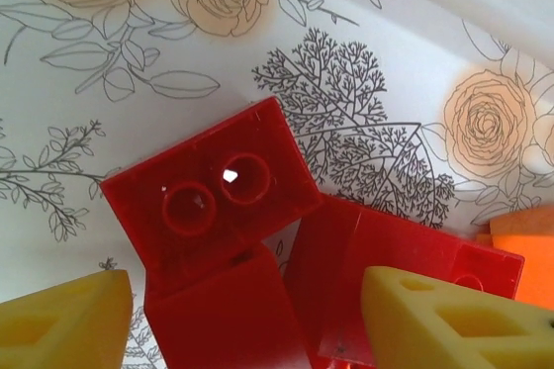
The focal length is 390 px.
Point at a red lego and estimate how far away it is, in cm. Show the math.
Position in the image: (192, 207)
Endpoints: (131, 240), (299, 154)
Apparent size = sqrt((299 - 131)^2 + (240 - 154)^2) = 189 px
Real size: about 4.7 cm
Distance from the camera = focal length * real size / apparent size = 390 * 4.7 / 189 = 9.7 cm
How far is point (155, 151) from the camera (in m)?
0.115
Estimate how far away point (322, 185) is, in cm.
12.7
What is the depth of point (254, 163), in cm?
9.9
